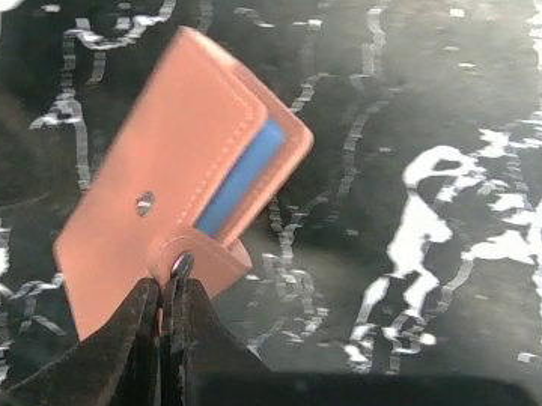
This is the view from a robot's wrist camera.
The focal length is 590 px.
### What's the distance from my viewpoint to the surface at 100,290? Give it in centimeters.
The depth is 20.5 centimeters.

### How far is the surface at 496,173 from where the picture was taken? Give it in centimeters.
Estimated at 22.0 centimeters.

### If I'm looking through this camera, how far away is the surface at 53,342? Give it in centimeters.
Looks like 26.6 centimeters.

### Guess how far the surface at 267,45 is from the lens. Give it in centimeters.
Roughly 22.4 centimeters from the viewpoint.

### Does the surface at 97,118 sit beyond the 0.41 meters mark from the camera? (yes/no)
no

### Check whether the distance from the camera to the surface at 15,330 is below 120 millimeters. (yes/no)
no

